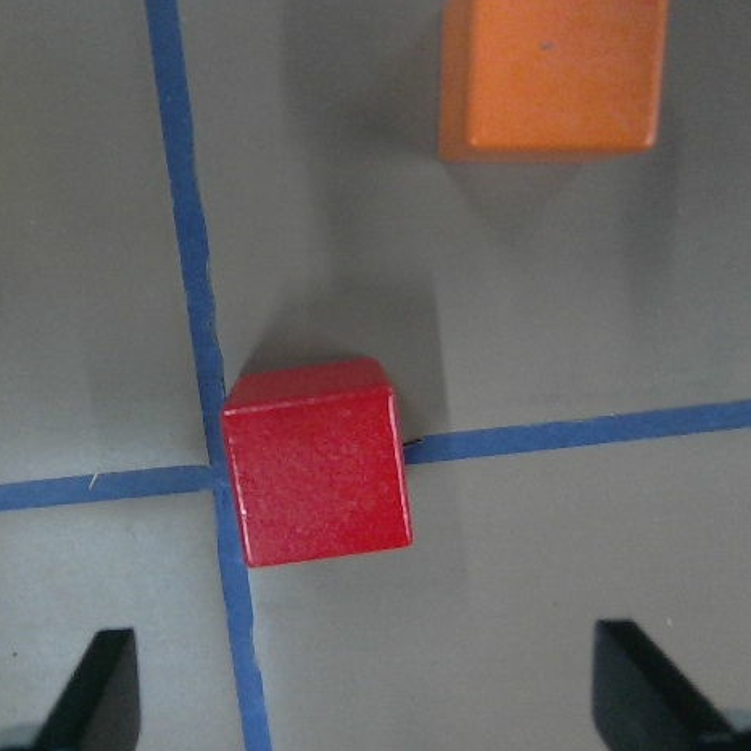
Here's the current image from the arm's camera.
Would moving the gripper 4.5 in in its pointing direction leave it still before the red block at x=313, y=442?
no
